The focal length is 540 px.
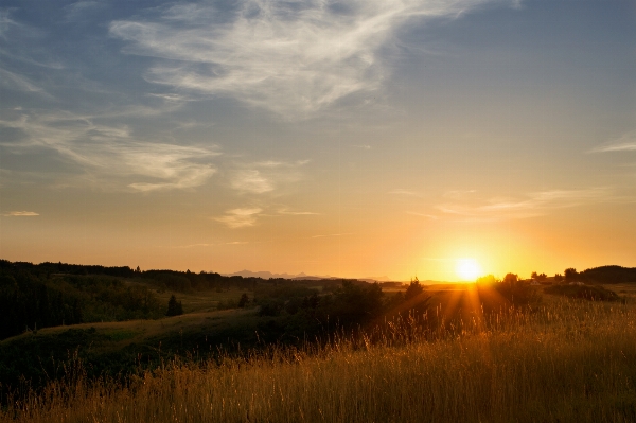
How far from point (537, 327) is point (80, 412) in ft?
36.4

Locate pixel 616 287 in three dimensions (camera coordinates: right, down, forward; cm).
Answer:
(3331, 852, 6006)

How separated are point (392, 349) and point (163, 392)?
5284mm

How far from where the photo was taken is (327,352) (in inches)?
516

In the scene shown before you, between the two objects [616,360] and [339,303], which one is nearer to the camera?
[616,360]

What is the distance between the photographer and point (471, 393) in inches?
308

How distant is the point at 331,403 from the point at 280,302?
36559 millimetres

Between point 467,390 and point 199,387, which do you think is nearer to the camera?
point 467,390

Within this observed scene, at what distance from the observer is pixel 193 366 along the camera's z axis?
13867 millimetres

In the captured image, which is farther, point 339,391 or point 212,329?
point 212,329

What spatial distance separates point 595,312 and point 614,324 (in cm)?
335

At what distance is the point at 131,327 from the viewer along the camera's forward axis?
47.7 meters

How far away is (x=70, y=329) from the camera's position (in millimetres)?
44812

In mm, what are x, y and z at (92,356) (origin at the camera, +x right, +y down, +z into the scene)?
(-10964, 7069, 26188)

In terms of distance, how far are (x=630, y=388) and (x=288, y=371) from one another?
5.51 meters

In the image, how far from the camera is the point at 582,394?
759 centimetres

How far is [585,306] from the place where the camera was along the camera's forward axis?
18.8m

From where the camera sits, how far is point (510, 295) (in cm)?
3275

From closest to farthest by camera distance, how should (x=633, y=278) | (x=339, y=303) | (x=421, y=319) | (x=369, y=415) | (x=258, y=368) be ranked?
(x=369, y=415)
(x=258, y=368)
(x=421, y=319)
(x=339, y=303)
(x=633, y=278)

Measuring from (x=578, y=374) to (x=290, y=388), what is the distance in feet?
15.1

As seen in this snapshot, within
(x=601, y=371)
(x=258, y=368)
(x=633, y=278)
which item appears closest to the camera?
(x=601, y=371)

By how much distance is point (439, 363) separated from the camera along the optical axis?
31.3 feet

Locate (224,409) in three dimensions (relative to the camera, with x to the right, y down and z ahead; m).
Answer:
(-1.37, 2.90, 7.87)
